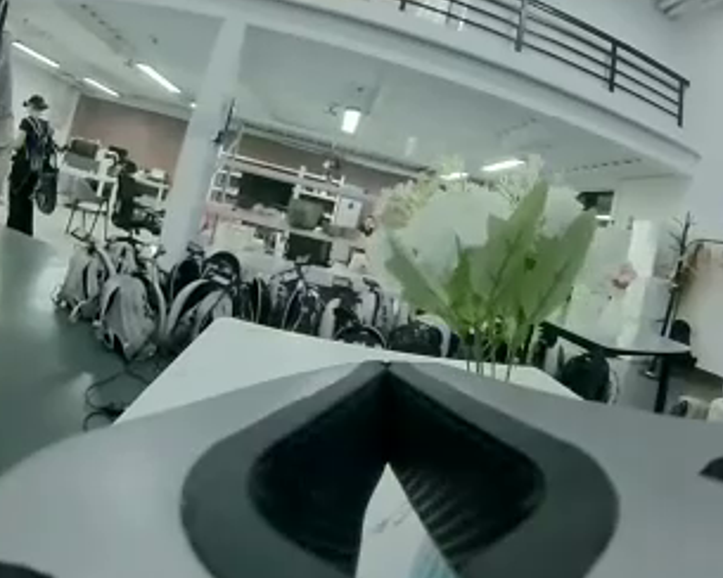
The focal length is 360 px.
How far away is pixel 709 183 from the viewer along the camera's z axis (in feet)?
9.53

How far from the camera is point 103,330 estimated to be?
165.2cm

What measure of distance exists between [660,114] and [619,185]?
1.28m

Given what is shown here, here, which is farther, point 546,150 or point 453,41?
point 546,150

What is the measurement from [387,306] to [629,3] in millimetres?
4716

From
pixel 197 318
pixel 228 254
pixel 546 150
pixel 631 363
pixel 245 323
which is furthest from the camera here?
pixel 546 150

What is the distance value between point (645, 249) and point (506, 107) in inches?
96.20

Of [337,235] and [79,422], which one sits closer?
[79,422]

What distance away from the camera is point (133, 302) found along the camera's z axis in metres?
1.64

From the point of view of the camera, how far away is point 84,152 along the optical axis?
4.98 meters

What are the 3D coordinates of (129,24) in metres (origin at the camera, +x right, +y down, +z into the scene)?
(-2.795, -2.860, 3.007)

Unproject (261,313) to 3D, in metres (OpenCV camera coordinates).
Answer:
(-0.615, 0.166, 2.248)

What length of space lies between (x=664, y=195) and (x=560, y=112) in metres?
2.12

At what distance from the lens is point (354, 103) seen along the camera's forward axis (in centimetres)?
414.9

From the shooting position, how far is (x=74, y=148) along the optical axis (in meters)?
4.92

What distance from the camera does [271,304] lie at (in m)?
2.31

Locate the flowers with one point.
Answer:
(477,252)

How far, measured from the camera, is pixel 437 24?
2429mm
